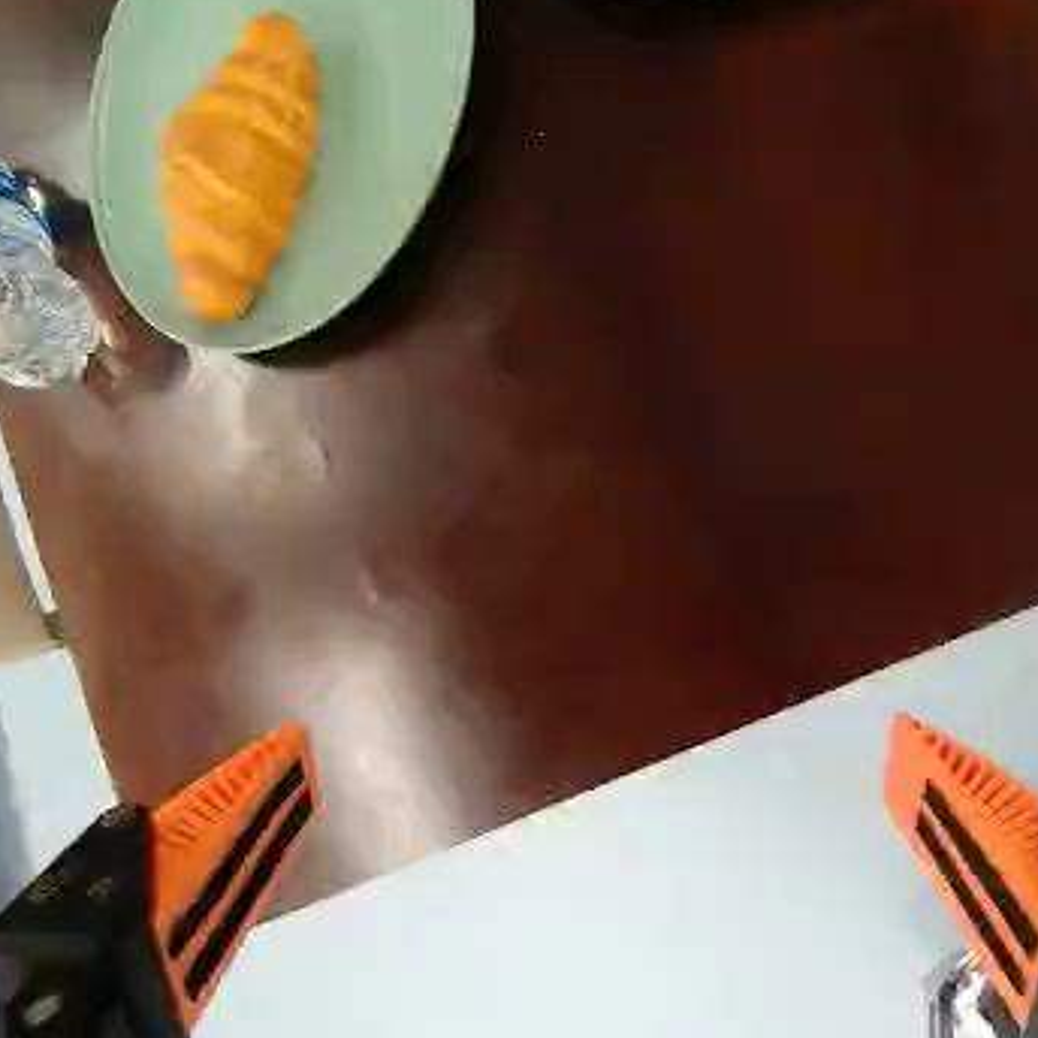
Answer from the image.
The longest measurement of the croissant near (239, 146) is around 0.143m.
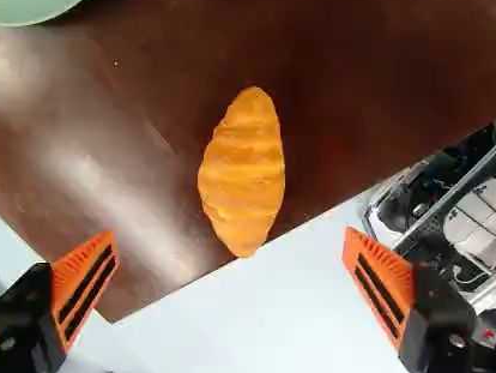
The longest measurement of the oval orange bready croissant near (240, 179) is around 0.134m.
